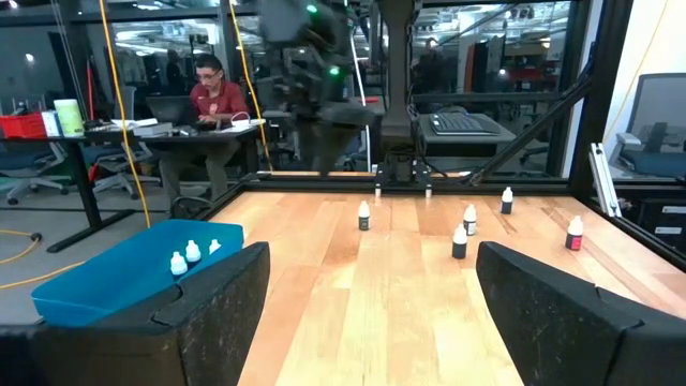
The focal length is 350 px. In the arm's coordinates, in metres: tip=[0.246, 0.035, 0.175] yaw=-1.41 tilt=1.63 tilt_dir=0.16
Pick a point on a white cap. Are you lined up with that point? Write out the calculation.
White cap: at (179, 268)
Spot straight below the gripper: below the picture
Gap right in the picture ≈ -0.212 m
Gap up in the picture ≈ 0.267 m
Picture right, in the arm's axes = (cos(yaw), sin(yaw)) = (cos(-1.41), sin(-1.41)) = (0.160, -0.987)
Picture up, in the arm's axes = (-sin(yaw), cos(yaw)) = (0.987, 0.160)
Move = gap right × picture right + gap up × picture up = -0.212 × (0.160, -0.987) + 0.267 × (0.987, 0.160) = (0.230, 0.252) m
Goal = tip + move = (0.246, 0.035) + (0.230, 0.252) = (0.476, 0.287) m
Distance to move = √(0.230² + 0.252²) = 0.341 m
Lined up (within 0.02 m)? 0.341 ≥ 0.02, so no
